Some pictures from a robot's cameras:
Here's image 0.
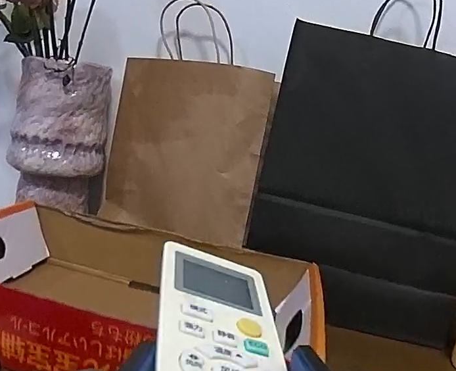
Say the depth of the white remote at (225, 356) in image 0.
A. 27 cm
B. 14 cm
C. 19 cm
B
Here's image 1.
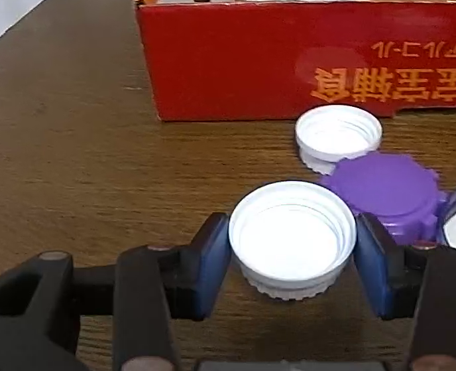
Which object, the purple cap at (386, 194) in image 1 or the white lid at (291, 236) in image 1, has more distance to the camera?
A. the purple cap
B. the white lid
A
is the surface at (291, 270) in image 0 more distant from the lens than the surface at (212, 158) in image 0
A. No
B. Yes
A
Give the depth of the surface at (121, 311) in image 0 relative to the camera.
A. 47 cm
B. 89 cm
A
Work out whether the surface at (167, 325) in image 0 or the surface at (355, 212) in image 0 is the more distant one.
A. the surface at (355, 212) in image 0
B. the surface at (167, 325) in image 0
A
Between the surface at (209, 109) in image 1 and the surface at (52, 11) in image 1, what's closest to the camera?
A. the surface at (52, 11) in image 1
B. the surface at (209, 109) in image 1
B
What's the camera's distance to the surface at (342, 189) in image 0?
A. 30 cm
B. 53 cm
B
